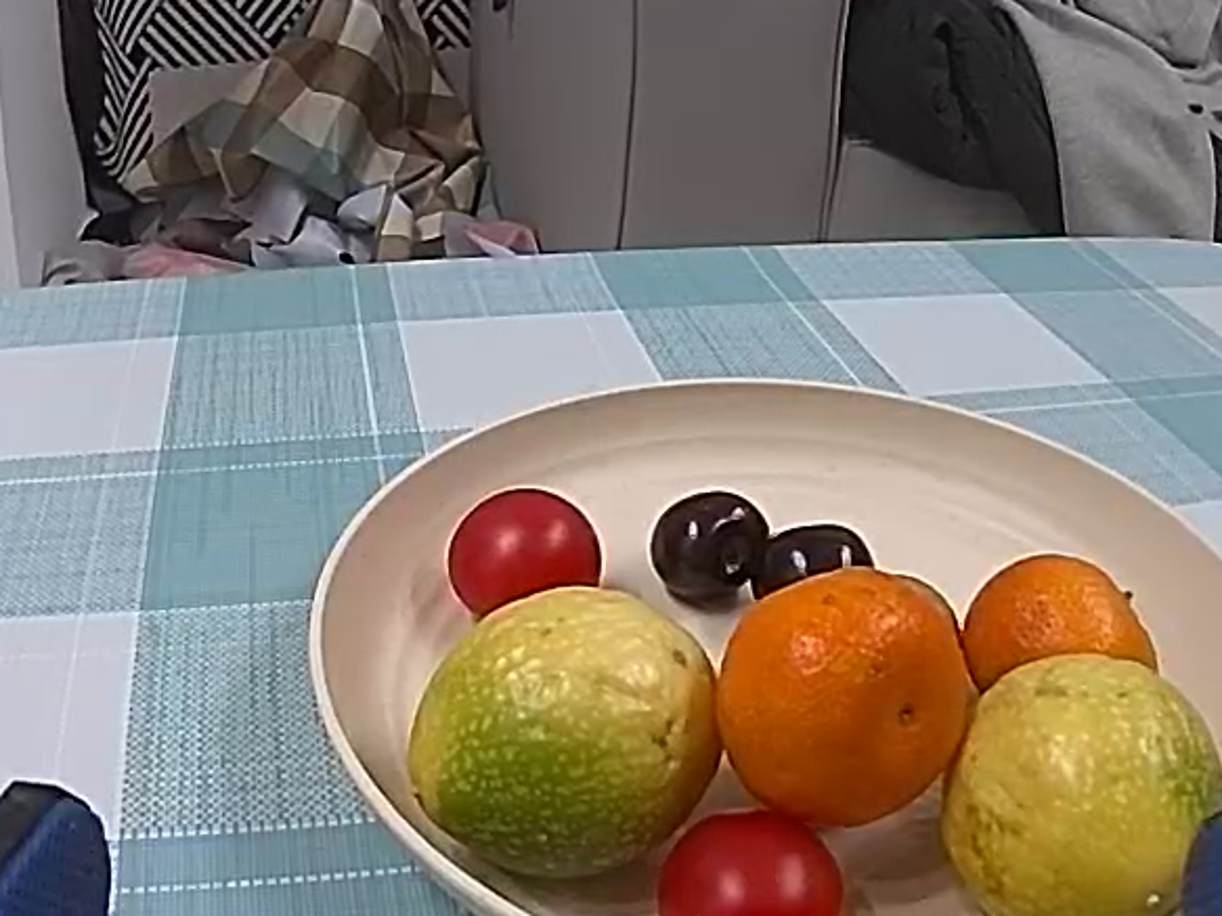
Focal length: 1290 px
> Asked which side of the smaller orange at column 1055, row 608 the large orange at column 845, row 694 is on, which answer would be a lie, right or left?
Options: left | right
right
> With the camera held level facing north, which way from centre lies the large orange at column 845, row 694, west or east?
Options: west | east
east
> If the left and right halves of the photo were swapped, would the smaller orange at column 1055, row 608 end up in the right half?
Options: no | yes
no
